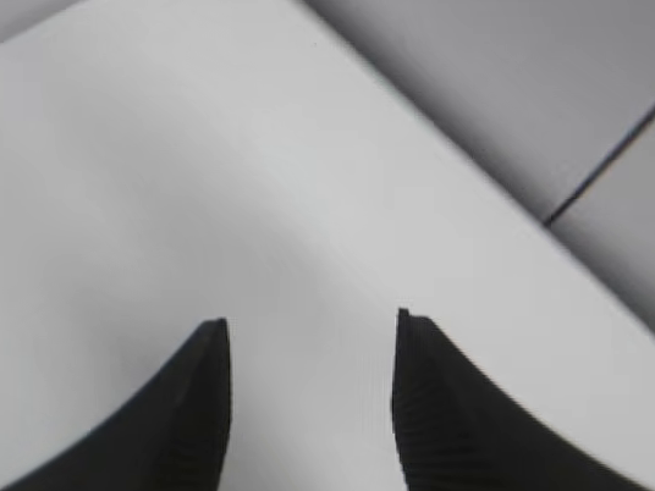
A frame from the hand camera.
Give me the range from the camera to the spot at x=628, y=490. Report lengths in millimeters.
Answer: It's 67 mm away.
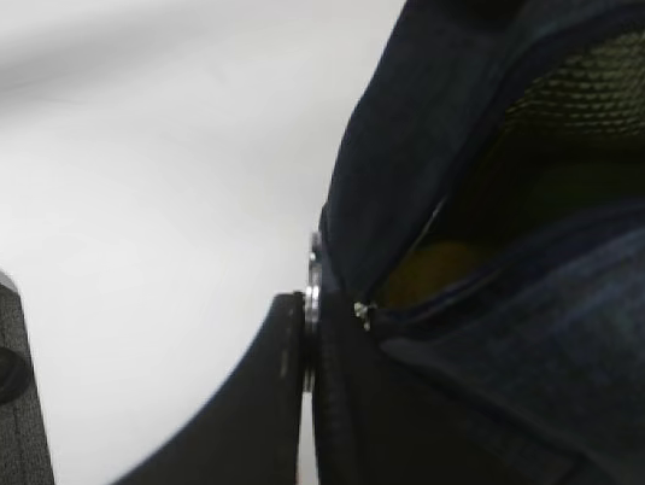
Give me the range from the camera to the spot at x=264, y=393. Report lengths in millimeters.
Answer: It's 82 mm away.
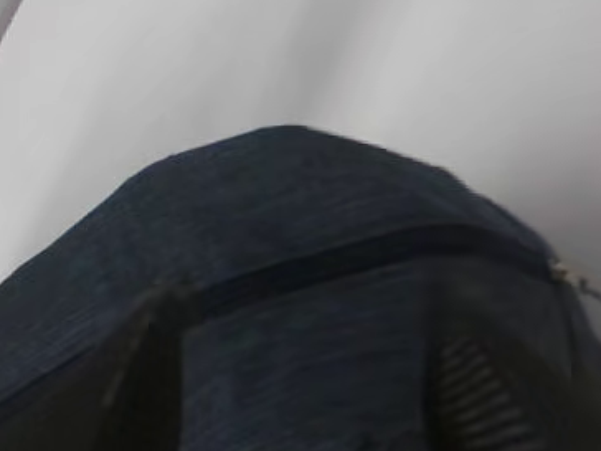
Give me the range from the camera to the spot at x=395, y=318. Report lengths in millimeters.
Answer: It's 212 mm away.
